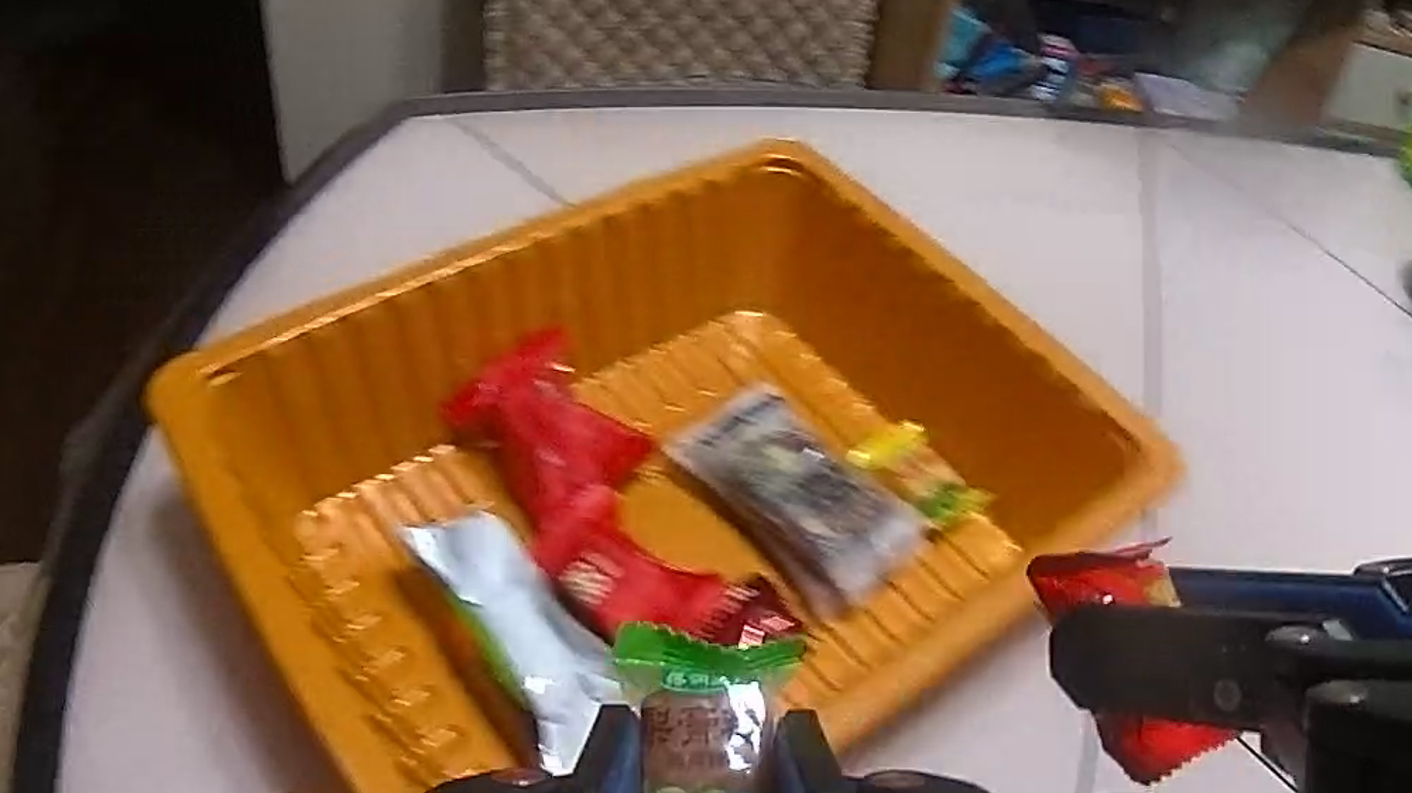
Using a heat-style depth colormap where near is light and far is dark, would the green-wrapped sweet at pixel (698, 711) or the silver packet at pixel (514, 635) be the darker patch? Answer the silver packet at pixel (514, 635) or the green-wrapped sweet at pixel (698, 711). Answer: the silver packet
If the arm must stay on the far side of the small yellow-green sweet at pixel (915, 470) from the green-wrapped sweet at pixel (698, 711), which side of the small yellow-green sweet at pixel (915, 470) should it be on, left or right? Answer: right
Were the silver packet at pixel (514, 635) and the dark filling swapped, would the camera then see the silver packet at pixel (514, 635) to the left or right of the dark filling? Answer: right
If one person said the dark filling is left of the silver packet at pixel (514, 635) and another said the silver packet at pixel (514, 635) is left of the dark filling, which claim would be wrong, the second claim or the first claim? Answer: the first claim
